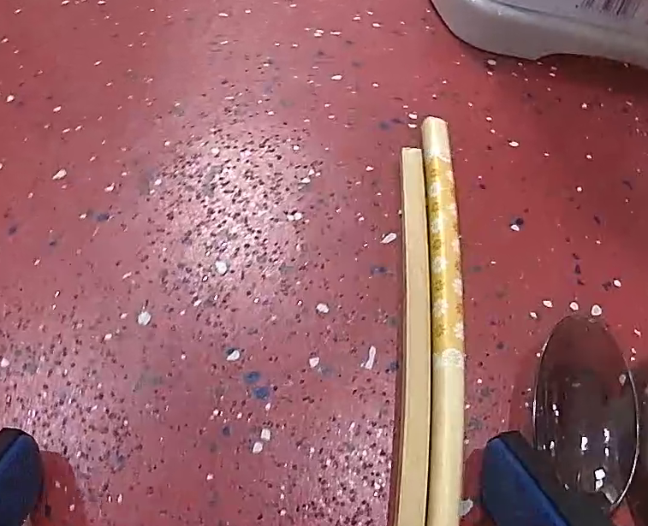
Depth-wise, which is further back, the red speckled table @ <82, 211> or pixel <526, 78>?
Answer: pixel <526, 78>
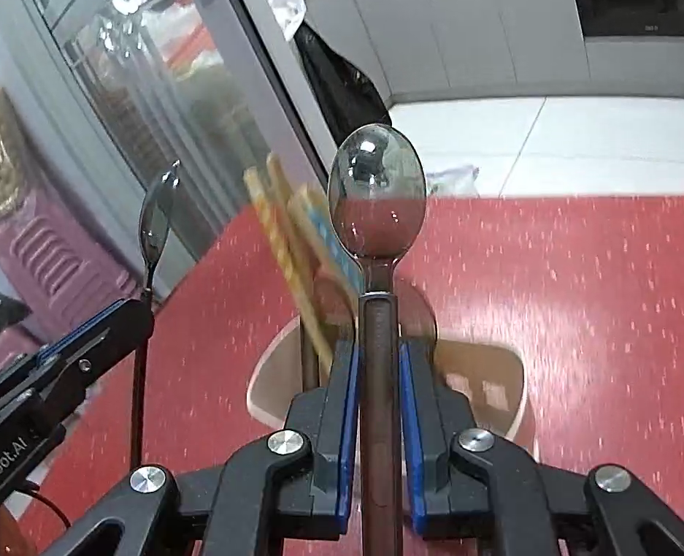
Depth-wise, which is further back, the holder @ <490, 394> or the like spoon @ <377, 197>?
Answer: the holder
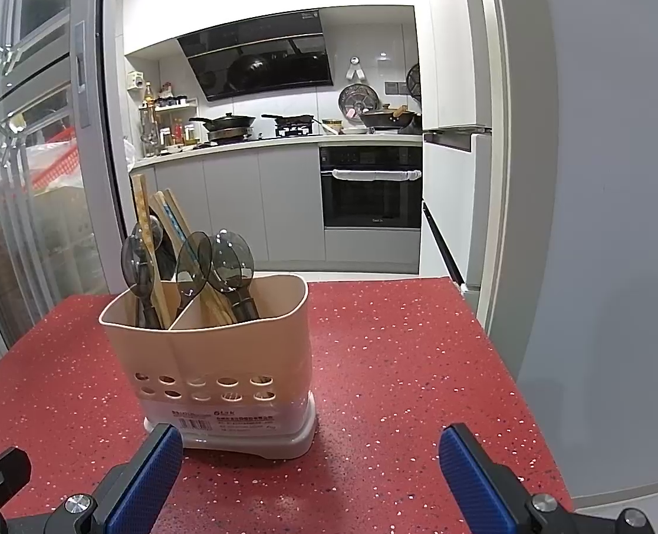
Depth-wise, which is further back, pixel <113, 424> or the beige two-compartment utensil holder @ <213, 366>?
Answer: pixel <113, 424>
